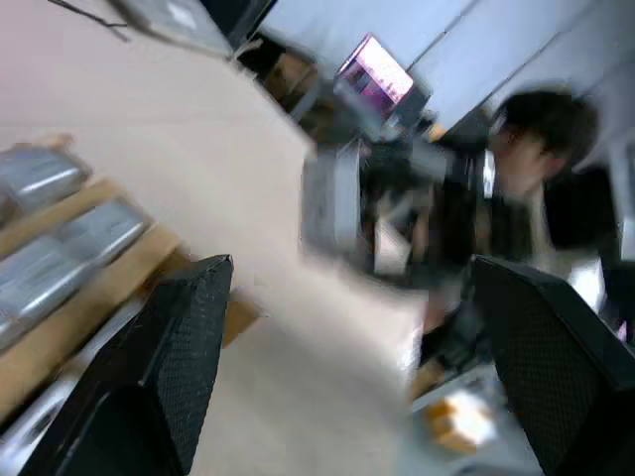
Query: Give the 3D distance separating the person near (542, 129) and point (551, 409). Give it in centimetres. Leave out the unit.
Result: 94.9
Query: Compute the depth of point (551, 409) in camera coordinates. Give it in centimetres. Leave out the unit.
Result: 6.8
Query: The person near (542, 129) — depth (centimetres)? Leave out the unit.
Result: 85.6
Query: Point (496, 206) is how far from the camera (centimetres)? Leave out the unit.
Result: 18.9
Query: What's the distance to point (45, 332) from the camera position (centimetres)? Leave out the unit.
Result: 16.1
Query: Which one's further back, point (567, 347) or point (44, 318)?
Result: point (44, 318)
Query: quick check: point (197, 305) or point (426, 168) closer to cam?
Result: point (197, 305)
